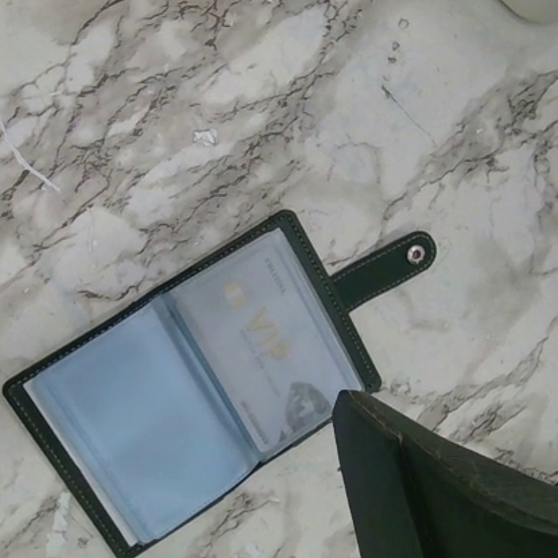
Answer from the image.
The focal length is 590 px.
For my lab report, what is the width of the greyish credit card?
a: 9.7cm b: 4.0cm c: 6.2cm
c

Work out how far the card holder is from the camera's viewpoint.
a: 9.2cm b: 15.8cm c: 27.1cm
c

Camera-to-greyish credit card range?
a: 15.6cm b: 9.0cm c: 27.2cm
c

How long is the greyish credit card in actual size?
a: 6.3cm b: 14.0cm c: 9.4cm
c

